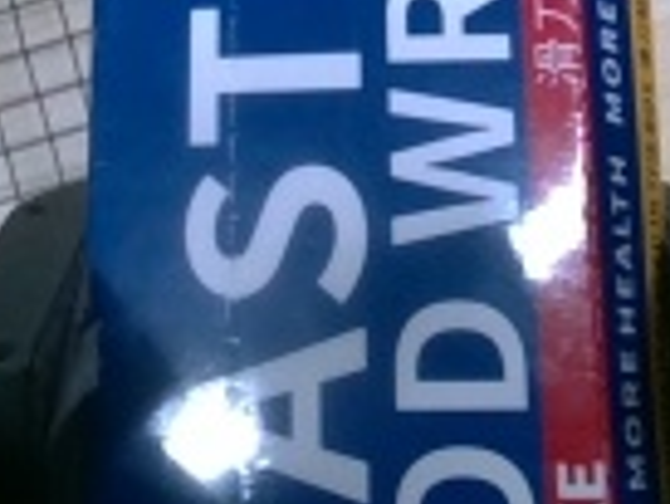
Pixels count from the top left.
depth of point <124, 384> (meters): 0.081
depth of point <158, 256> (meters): 0.082
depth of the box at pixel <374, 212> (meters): 0.082
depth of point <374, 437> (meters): 0.079
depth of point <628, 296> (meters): 0.081
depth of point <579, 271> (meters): 0.081
